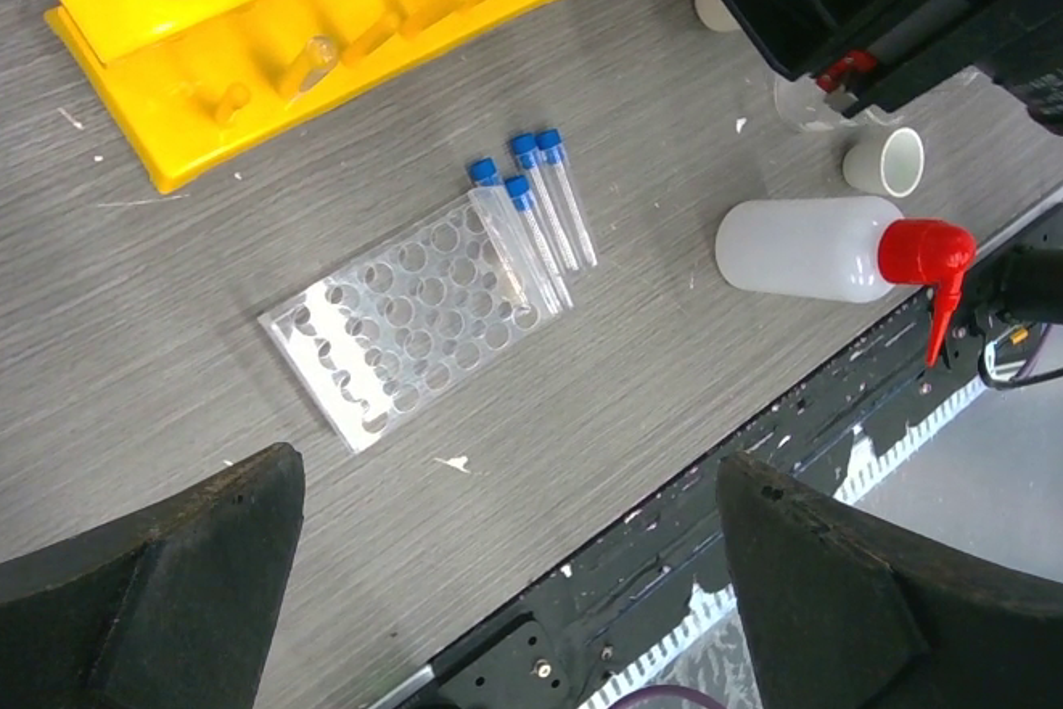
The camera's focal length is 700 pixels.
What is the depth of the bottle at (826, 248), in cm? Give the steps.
Physical size: about 14.2 cm
Edges: (734, 210), (957, 302)
Size in pixels = sqrt((957 - 734)^2 + (302 - 210)^2) = 241 px
Distance from the camera = focal length * physical size / size in pixels = 700 * 14.2 / 241 = 41.2 cm
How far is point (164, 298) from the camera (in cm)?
31.5
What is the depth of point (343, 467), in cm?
36.8
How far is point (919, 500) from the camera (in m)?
0.609
